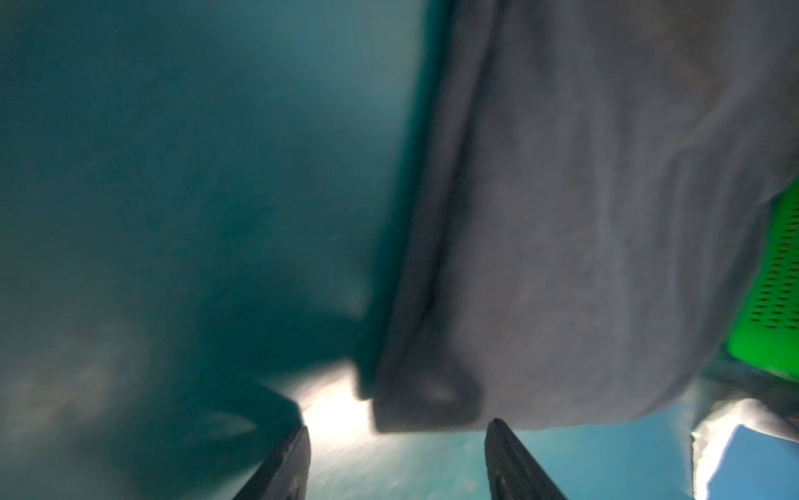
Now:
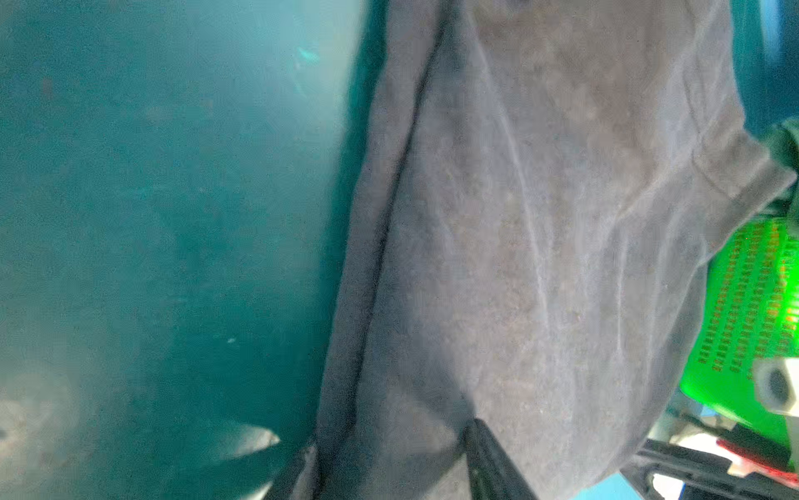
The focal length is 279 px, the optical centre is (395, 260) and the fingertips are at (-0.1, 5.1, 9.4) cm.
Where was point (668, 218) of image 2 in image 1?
[730, 151]
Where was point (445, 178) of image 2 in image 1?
[524, 81]
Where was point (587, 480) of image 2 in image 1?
[636, 407]
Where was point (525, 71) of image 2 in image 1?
out of view
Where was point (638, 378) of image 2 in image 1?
[691, 316]
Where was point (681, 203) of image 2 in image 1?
[746, 134]
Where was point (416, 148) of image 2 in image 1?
[497, 55]
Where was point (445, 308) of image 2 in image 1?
[519, 205]
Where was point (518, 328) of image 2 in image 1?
[581, 238]
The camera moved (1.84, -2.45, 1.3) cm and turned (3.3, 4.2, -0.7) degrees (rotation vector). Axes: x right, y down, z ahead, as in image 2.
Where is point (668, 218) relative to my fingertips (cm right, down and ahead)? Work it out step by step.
Same point in image 1: (730, 151)
Lens distortion: small, but non-square pixels can throw off triangulation
Estimated depth ≈ 16.0 cm
Right of the camera = (x - centre x) · depth / focal length = (668 - 395) · 16.0 / 279 = 15.7 cm
Down from the camera = (y - centre y) · depth / focal length = (218 - 260) · 16.0 / 279 = -2.4 cm
Offset = (right, down, depth) - fingertips = (15.7, -2.4, 16.0) - (-0.1, 5.1, 9.4) = (15.8, -7.5, 6.6) cm
Between the fingers? no
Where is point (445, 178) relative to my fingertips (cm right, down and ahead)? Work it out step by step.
Same point in image 1: (524, 81)
Lens distortion: small, but non-square pixels can throw off triangulation
Estimated depth ≈ 7.8 cm
Right of the camera ≈ 1.4 cm
Down from the camera ≈ -2.1 cm
Offset = (right, down, depth) - fingertips = (1.4, -2.1, 7.8) - (-0.1, 5.1, 9.4) = (1.5, -7.2, -1.6) cm
Between the fingers? no
